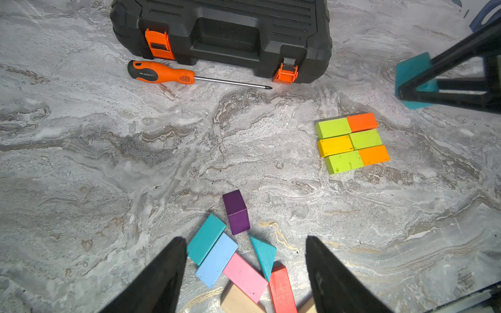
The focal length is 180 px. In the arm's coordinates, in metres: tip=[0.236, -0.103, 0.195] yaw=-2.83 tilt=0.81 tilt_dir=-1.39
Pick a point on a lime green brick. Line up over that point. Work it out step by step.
Lime green brick: at (364, 139)
Spot straight below the gripper: (231, 225)
Offset right in the picture ≈ 0.243 m
Offset up in the picture ≈ 0.136 m
Picture right, in the arm's axes = (cos(yaw), sin(yaw)) = (cos(-2.83), sin(-2.83)) = (-0.952, -0.307)
Picture up, in the arm's axes = (-sin(yaw), cos(yaw)) = (0.307, -0.952)
Move = offset right × picture right + offset up × picture up = 0.243 × (-0.952, -0.307) + 0.136 × (0.307, -0.952) = (-0.190, -0.204) m
New position = tip + move = (0.236, -0.103) + (-0.190, -0.204) = (0.046, -0.307) m
Distance to move = √((-0.190)² + (-0.204)²) = 0.279 m
Lined up to begin with (within 0.02 m)? 0.279 ≥ 0.02, so no
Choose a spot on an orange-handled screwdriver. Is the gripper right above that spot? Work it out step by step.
Orange-handled screwdriver: at (147, 71)
Spot straight below the gripper: (231, 225)
Offset right in the picture ≈ -0.149 m
Offset up in the picture ≈ 0.231 m
Picture right, in the arm's axes = (cos(yaw), sin(yaw)) = (cos(-2.83), sin(-2.83)) = (-0.952, -0.307)
Picture up, in the arm's axes = (-sin(yaw), cos(yaw)) = (0.307, -0.952)
Move = offset right × picture right + offset up × picture up = -0.149 × (-0.952, -0.307) + 0.231 × (0.307, -0.952) = (0.213, -0.174) m
New position = tip + move = (0.236, -0.103) + (0.213, -0.174) = (0.449, -0.277) m
Distance to move = √(0.213² + (-0.174)²) = 0.275 m
Lined up (within 0.02 m)? 0.275 ≥ 0.02, so no
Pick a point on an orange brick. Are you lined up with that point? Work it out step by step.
Orange brick: at (374, 154)
Spot straight below the gripper: (231, 225)
Offset right in the picture ≈ 0.259 m
Offset up in the picture ≈ 0.110 m
Picture right, in the arm's axes = (cos(yaw), sin(yaw)) = (cos(-2.83), sin(-2.83)) = (-0.952, -0.307)
Picture up, in the arm's axes = (-sin(yaw), cos(yaw)) = (0.307, -0.952)
Move = offset right × picture right + offset up × picture up = 0.259 × (-0.952, -0.307) + 0.110 × (0.307, -0.952) = (-0.213, -0.184) m
New position = tip + move = (0.236, -0.103) + (-0.213, -0.184) = (0.023, -0.287) m
Distance to move = √((-0.213)² + (-0.184)²) = 0.281 m
Lined up (within 0.02 m)? 0.281 ≥ 0.02, so no
